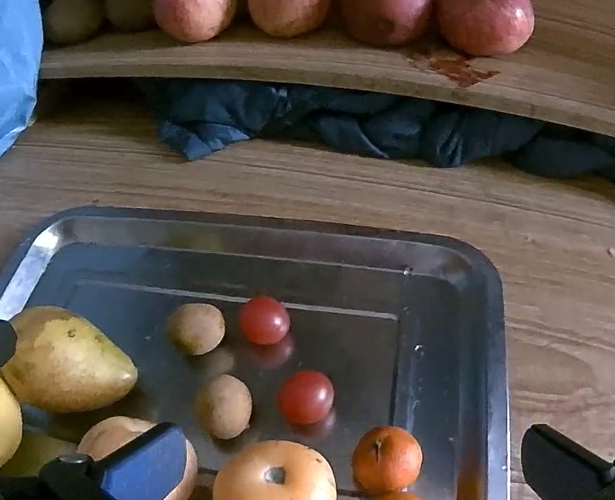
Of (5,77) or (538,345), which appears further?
(5,77)

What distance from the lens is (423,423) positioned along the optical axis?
0.236 metres

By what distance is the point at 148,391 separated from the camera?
25.7 cm

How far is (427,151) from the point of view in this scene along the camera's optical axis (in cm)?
36.4

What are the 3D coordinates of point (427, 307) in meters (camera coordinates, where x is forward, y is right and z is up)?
(0.282, 0.066, -0.031)

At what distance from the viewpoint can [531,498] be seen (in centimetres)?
20.3

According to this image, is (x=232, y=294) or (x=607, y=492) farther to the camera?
(x=232, y=294)

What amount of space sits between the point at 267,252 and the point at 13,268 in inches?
6.72

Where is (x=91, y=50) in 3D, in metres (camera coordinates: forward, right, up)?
(0.409, -0.192, 0.179)

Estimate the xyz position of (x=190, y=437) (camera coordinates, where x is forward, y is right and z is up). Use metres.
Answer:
(0.238, -0.059, -0.090)

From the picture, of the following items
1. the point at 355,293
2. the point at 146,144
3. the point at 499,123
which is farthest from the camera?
the point at 146,144

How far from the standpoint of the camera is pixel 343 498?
213mm

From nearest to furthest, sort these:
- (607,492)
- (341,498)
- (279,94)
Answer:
(607,492) < (341,498) < (279,94)

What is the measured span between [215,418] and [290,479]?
5.4 centimetres

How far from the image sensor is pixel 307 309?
28.6 cm

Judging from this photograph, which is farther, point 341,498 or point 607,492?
point 341,498

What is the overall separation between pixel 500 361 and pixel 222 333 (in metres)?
0.143

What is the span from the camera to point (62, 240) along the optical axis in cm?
33.3

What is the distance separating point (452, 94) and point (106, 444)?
28.6 centimetres

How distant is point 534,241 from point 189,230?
219 mm

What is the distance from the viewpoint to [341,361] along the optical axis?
262 mm

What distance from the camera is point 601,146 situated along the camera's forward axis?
1.080 feet

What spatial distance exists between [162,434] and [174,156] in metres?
0.319
